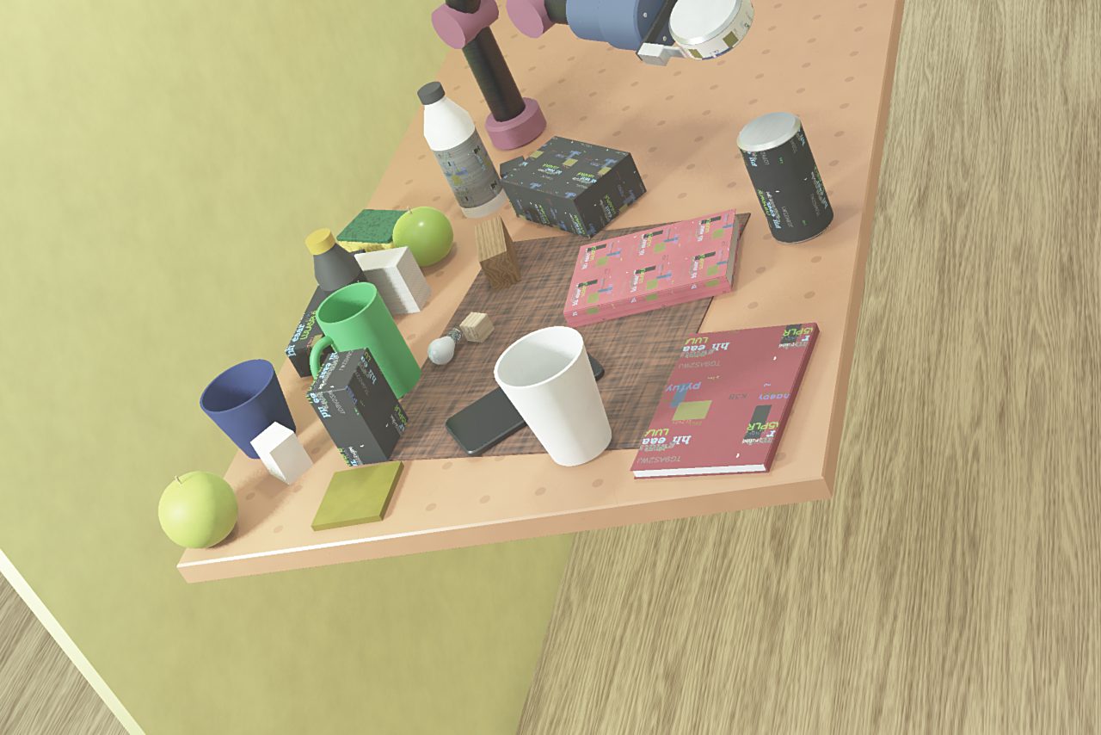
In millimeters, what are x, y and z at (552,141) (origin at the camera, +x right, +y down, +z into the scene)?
(3, -264, 2019)

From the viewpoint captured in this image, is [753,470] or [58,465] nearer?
[753,470]

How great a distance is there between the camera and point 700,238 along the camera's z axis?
179.2 cm

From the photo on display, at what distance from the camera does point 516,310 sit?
1864 millimetres

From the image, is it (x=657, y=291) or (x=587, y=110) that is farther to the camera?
(x=587, y=110)

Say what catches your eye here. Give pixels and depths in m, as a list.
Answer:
- cup (558, 399): 1.552 m
- box (396, 279): 1.924 m

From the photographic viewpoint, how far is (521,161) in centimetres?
207.0

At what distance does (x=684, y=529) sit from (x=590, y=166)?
3.810ft

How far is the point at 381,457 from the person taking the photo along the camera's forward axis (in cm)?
173.0

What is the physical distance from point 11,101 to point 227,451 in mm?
510

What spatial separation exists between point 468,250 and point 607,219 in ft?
0.603

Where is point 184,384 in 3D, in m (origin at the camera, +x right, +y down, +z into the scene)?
(-0.445, 0.020, 2.099)

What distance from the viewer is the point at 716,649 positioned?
2712mm

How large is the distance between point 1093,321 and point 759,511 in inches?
26.25

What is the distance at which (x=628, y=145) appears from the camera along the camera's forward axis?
206.2cm

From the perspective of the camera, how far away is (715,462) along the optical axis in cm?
151.7

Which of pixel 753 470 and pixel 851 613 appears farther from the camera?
pixel 851 613

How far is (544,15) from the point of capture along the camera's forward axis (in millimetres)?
1923
